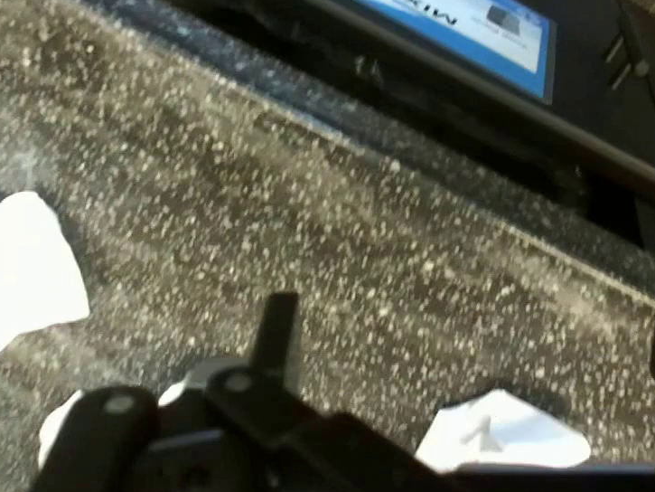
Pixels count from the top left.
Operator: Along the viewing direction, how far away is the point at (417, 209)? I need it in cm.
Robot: 24.7 centimetres
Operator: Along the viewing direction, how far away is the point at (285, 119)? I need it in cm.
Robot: 24.4 centimetres
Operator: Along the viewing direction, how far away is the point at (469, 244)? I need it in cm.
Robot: 24.9 centimetres
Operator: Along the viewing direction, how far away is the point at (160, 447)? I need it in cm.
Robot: 10.8 centimetres
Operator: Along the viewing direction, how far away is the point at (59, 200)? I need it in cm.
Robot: 29.9 centimetres
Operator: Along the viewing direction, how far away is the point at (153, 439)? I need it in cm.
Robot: 10.6 centimetres
